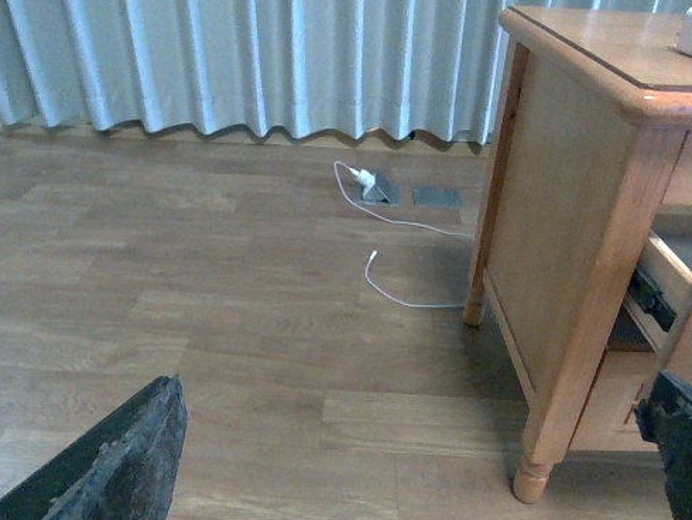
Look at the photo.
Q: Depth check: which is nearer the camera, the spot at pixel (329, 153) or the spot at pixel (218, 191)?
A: The spot at pixel (218, 191)
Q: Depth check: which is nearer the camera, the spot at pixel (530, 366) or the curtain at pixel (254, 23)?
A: The spot at pixel (530, 366)
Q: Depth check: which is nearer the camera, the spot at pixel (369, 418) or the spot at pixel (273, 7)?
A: The spot at pixel (369, 418)
